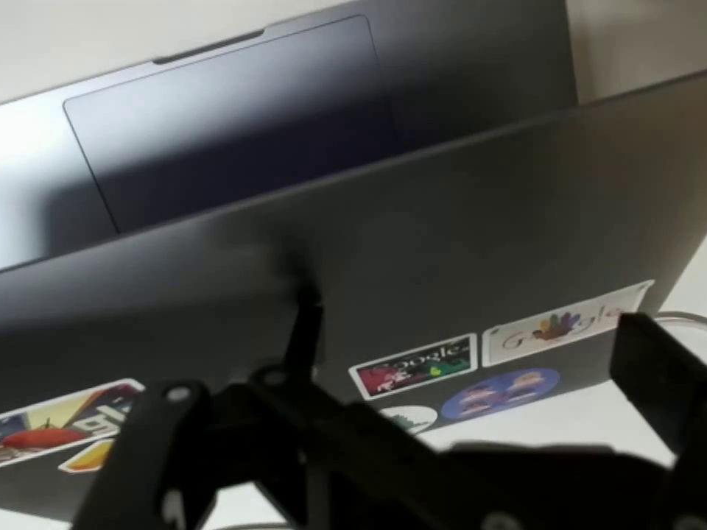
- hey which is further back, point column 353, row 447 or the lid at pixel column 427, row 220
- The lid at pixel column 427, row 220
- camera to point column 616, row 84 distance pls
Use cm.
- 25 cm
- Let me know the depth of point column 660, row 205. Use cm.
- 15 cm
